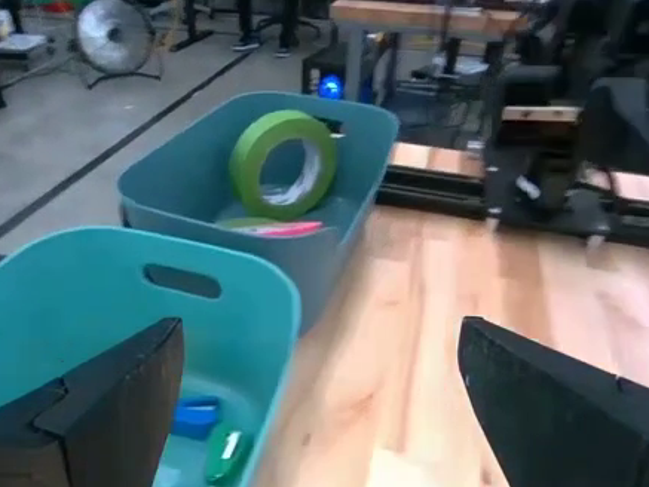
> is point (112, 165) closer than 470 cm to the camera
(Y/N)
Y.
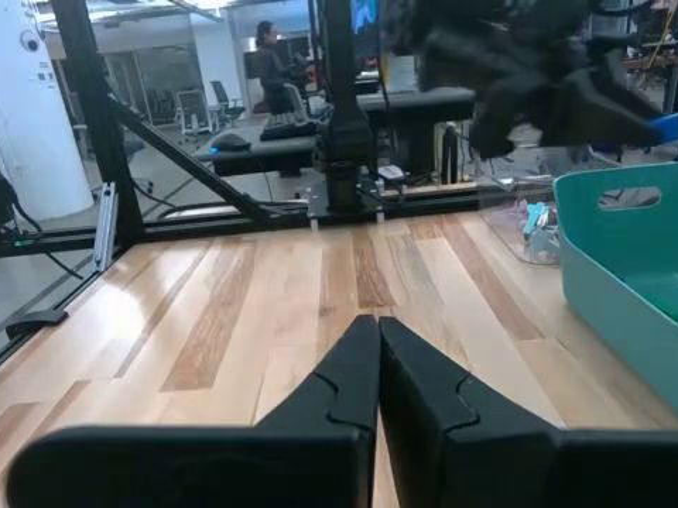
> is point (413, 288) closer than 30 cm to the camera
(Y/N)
N.
